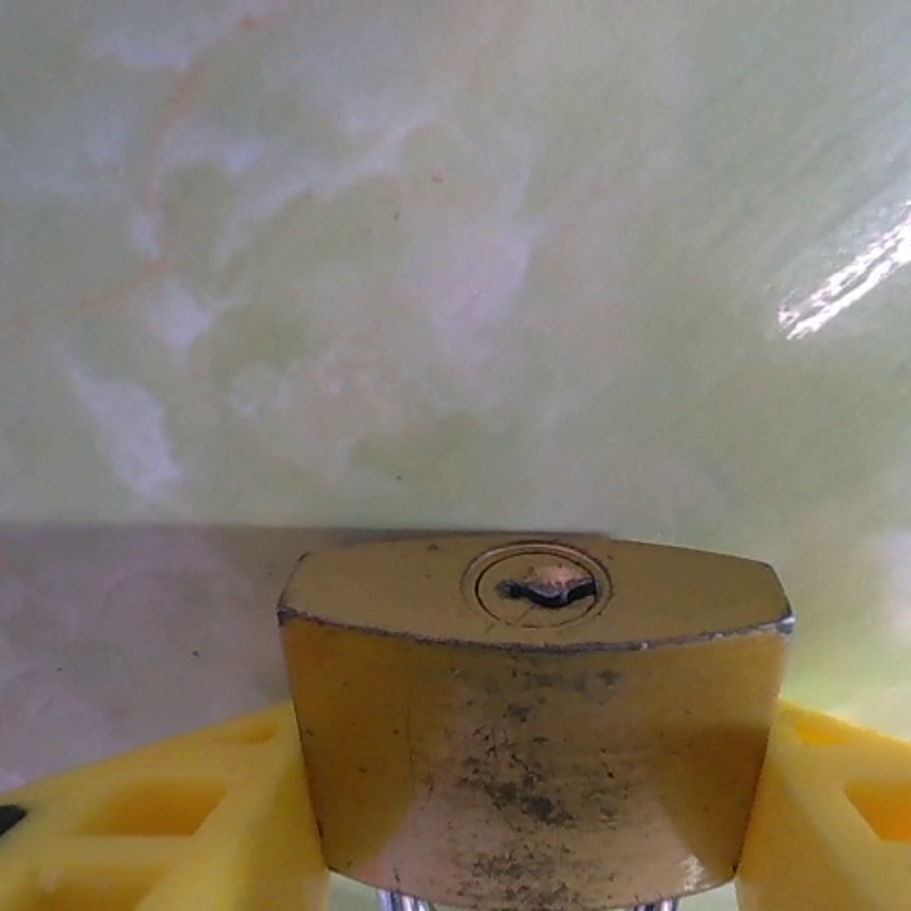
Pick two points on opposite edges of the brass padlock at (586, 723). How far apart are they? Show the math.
Real span ~ 4.7 cm
Opposite edges: (298, 719), (769, 727)
Span in pixels = sqrt((769 - 298)**2 + (727 - 719)**2) = 471 px
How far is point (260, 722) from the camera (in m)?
0.08
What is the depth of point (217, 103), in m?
0.06
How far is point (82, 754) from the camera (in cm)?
9.7
